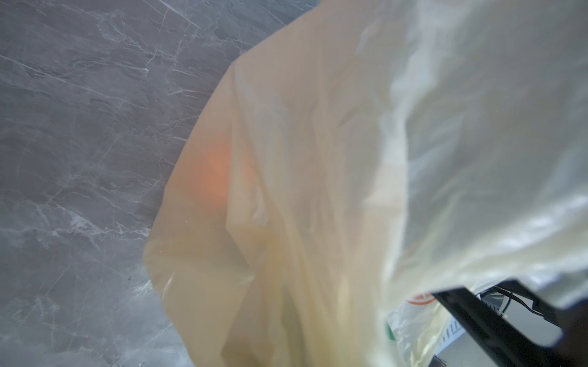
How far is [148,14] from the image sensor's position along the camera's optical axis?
0.684 feet

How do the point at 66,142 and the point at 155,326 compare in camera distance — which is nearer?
the point at 66,142

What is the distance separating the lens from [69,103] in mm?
189

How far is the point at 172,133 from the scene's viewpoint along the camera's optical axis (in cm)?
21.6

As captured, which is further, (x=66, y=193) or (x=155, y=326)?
(x=155, y=326)

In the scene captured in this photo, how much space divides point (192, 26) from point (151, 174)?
0.503ft

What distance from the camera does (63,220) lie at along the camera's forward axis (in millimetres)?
189

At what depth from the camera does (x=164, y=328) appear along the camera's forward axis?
8.46 inches

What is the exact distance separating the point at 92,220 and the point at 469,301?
0.912 ft

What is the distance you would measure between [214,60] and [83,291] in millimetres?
251

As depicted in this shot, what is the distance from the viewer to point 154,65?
8.29 inches

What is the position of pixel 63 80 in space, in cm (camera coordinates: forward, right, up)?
(18.8, -20.4, 8.5)

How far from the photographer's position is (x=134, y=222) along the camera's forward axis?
206mm

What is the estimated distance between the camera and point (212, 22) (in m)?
0.228

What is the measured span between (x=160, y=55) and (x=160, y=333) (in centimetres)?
26.9

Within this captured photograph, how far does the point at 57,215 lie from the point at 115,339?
0.124 meters

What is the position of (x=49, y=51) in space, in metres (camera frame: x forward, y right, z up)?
(0.185, -0.213, 0.108)

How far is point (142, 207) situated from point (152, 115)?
88 mm

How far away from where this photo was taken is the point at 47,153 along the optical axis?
0.605ft

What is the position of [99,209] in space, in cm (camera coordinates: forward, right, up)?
(19.7, -17.9, -2.6)
